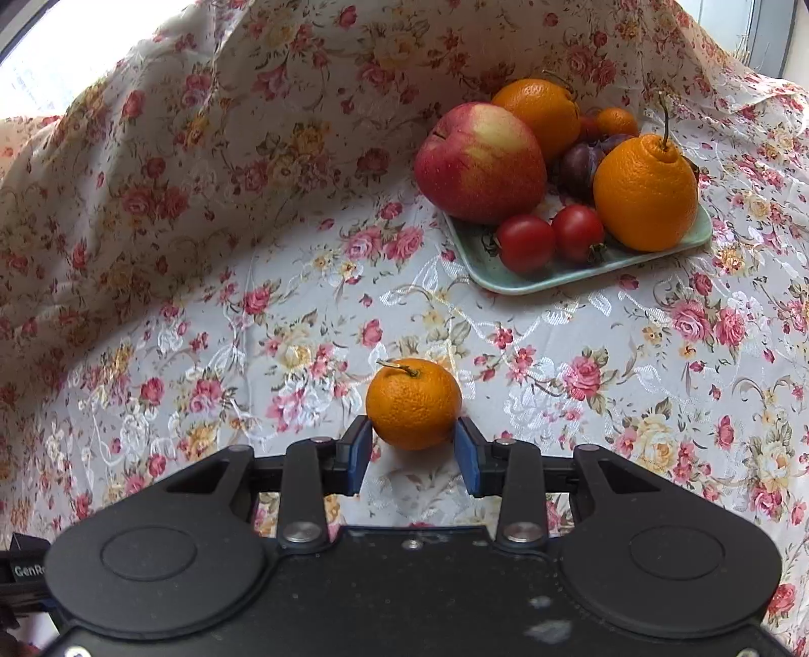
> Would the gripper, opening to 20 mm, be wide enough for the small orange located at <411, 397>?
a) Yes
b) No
b) No
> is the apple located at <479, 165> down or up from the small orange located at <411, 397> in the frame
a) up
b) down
a) up
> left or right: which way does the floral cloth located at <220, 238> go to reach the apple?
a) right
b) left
a) right
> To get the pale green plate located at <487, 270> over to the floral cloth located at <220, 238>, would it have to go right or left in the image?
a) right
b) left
b) left
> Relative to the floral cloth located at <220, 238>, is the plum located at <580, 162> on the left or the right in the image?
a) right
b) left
a) right
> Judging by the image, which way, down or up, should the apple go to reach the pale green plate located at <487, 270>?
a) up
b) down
b) down
